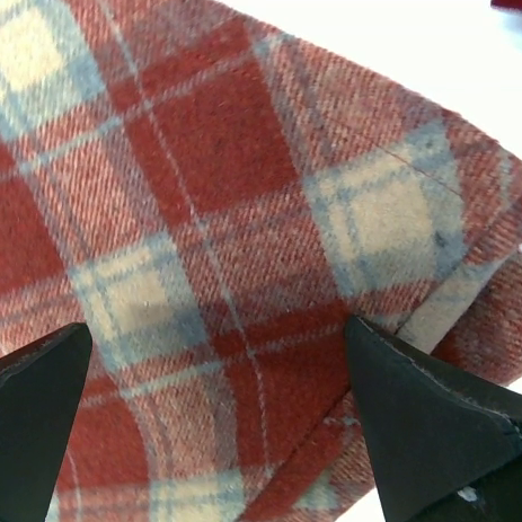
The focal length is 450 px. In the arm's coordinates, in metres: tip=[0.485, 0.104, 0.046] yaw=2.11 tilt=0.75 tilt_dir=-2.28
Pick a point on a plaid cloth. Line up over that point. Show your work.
Plaid cloth: pixel (164, 173)
Spot straight below the gripper: (221, 326)
Error right in the image: about -0.016 m
Error up in the image: about 0.051 m
Image right, in the arm's axes = (cos(yaw), sin(yaw)) = (cos(2.11), sin(2.11)) = (-0.513, 0.858)
Image up, in the arm's axes = (-sin(yaw), cos(yaw)) = (-0.858, -0.513)
Move = error right * image right + error up * image up = -0.016 * (-0.513, 0.858) + 0.051 * (-0.858, -0.513) = (-0.036, -0.040) m
Goal = tip + move = (0.485, 0.104) + (-0.036, -0.040) = (0.449, 0.064) m
Distance to move = sqrt((-0.036)^2 + (-0.040)^2) = 0.054 m
Lined up before the move (within 0.02 m)? 0.054 >= 0.02, so no
